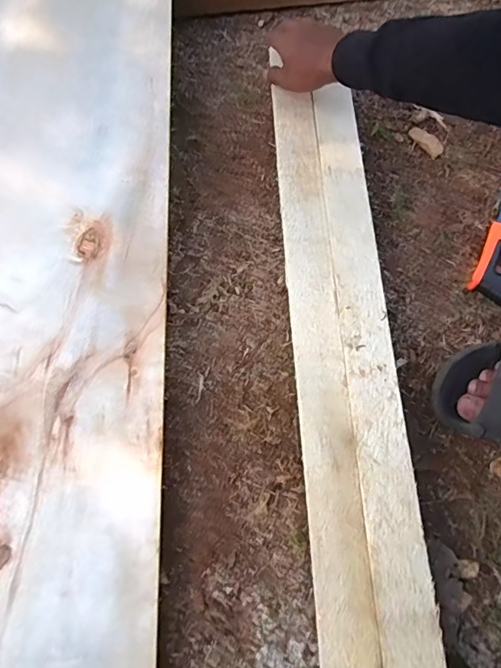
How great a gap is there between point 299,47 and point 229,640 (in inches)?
25.91

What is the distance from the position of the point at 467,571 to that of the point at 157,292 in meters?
0.454

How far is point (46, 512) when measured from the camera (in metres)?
0.522

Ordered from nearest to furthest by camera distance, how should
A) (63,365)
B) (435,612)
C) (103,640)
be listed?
(435,612)
(103,640)
(63,365)

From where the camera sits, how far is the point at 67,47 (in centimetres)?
63.5

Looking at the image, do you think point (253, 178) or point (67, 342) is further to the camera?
point (253, 178)

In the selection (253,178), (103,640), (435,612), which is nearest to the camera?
(435,612)

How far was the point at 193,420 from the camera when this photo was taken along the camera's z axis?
550mm

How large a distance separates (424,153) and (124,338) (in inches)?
18.68

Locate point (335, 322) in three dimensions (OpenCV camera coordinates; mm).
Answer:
(97, -14, 510)

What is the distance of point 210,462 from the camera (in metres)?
0.537

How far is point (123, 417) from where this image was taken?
1.738 feet

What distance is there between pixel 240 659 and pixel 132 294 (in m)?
0.399

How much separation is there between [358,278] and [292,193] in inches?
5.52

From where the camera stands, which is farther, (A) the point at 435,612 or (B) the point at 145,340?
(B) the point at 145,340

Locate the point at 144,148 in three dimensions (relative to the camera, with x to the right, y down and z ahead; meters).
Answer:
(-0.140, -0.248, 0.593)

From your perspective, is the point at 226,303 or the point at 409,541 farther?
the point at 226,303

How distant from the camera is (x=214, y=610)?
19.90 inches

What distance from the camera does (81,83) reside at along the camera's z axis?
0.625 m

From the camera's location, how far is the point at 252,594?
0.505m

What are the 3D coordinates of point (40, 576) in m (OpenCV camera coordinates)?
(-0.210, 0.242, 0.508)

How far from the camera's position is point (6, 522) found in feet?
1.727

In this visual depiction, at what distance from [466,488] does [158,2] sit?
0.765 metres
